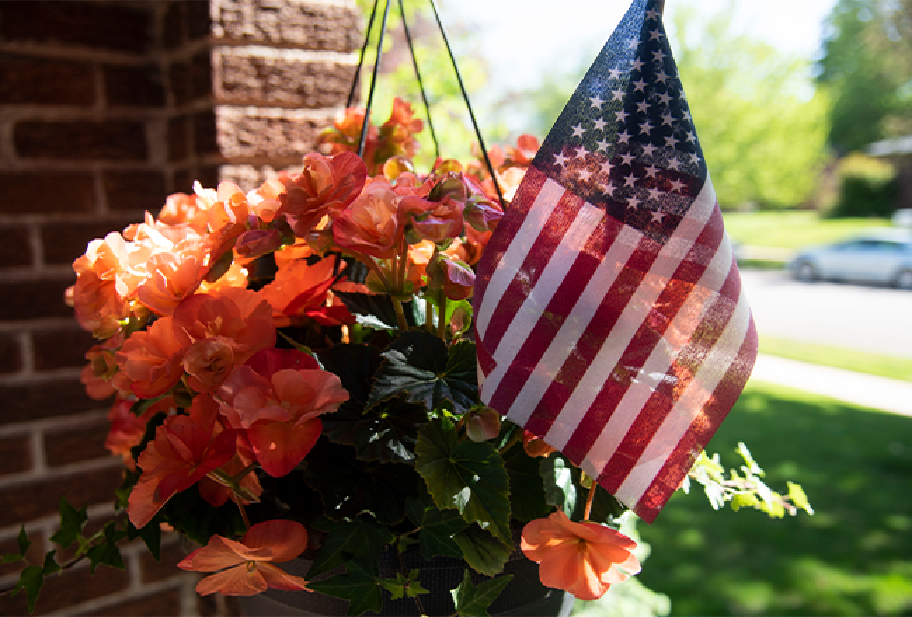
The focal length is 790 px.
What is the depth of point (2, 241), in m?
0.96
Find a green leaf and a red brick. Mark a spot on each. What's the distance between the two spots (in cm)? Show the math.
Green leaf: at (465, 478), depth ≈ 51.7 cm
Red brick: at (80, 140), depth ≈ 101.3 cm
Offset across the image ≈ 58.8 cm
Depth offset = 101.3 - 51.7 = 49.6 cm
Distance = √(offset across the image² + depth offset²) = √(58.8² + 49.6²) = 76.9 cm
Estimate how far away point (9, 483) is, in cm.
98.3
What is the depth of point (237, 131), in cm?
99.9
